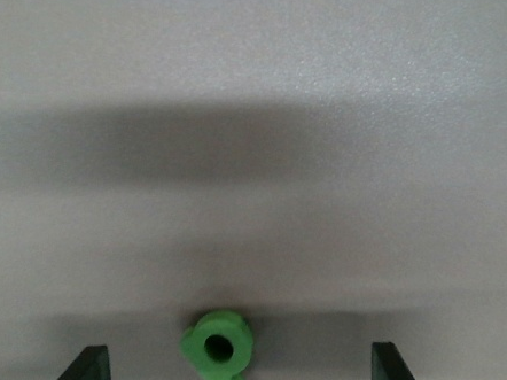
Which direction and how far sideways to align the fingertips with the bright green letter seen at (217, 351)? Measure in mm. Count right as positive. -10
